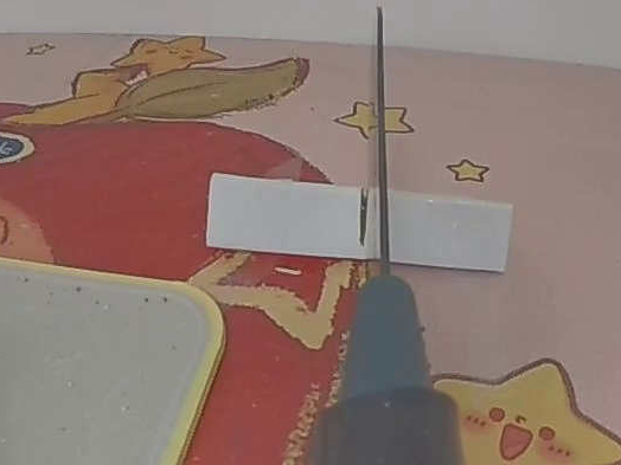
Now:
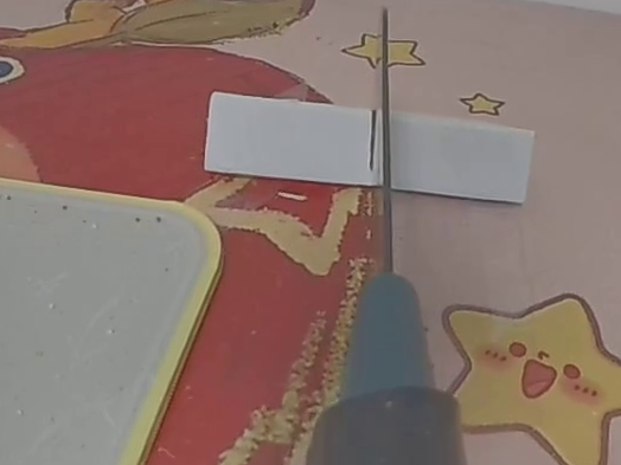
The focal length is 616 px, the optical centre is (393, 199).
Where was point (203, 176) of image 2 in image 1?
[205, 254]
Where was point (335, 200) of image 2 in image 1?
[329, 274]
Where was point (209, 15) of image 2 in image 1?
[208, 87]
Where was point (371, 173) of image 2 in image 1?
[362, 246]
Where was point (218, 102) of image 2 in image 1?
[218, 181]
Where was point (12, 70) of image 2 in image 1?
[23, 148]
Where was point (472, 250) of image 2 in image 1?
[456, 319]
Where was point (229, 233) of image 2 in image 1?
[230, 310]
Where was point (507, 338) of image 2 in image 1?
[487, 404]
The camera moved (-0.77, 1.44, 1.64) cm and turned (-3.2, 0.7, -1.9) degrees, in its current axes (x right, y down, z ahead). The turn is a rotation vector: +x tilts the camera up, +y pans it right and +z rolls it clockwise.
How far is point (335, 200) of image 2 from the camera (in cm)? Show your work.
Match in image 1: (329, 274)
Lens distortion: small
Corrected for the turn = (329, 274) rotated by (3.2, -0.7, 1.9) degrees = (320, 237)
Disparity in y = 237 - 200 = 37 px
Pixels from centre = 237 - 199 = 38 px
Depth = (focal length * move down - pixels from centre * move ahead) / disparity = (616 * 1.44 - 38 * 1.64) / 37 = (887.04 - 62.32) / 37 = 824.72 / 37 = 22.3 cm
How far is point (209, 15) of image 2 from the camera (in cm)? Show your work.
Match in image 1: (208, 87)
Lens distortion: too large to triangulate
Estimated depth ≈ 33.6 cm
